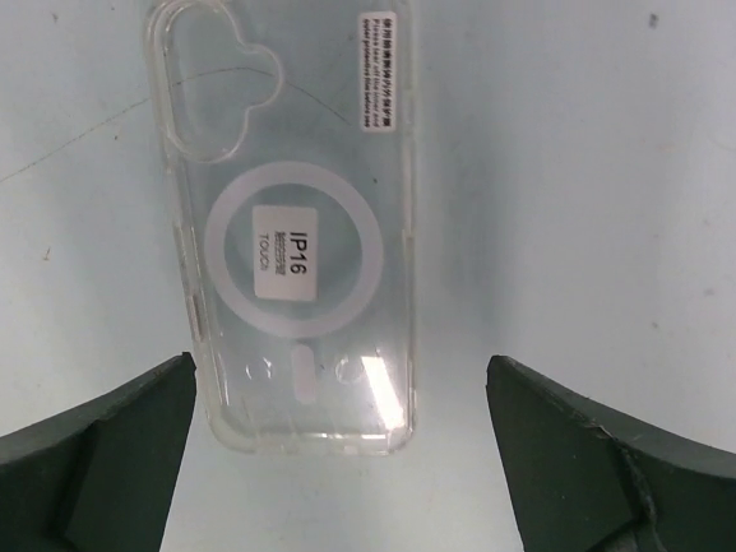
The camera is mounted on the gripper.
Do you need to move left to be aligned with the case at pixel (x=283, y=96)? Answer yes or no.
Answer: yes
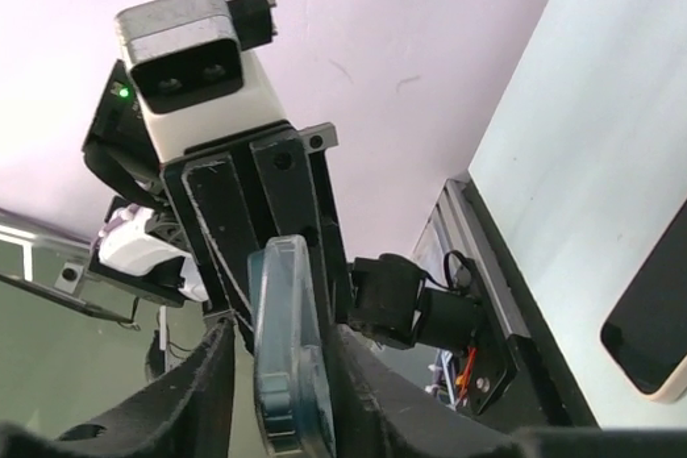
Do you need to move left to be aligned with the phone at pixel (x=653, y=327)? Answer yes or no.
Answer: no
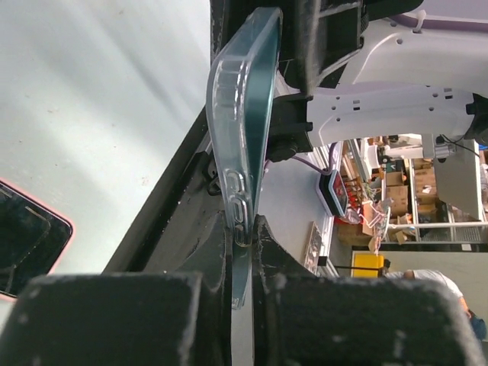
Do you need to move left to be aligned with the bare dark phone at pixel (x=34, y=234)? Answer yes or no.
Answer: yes
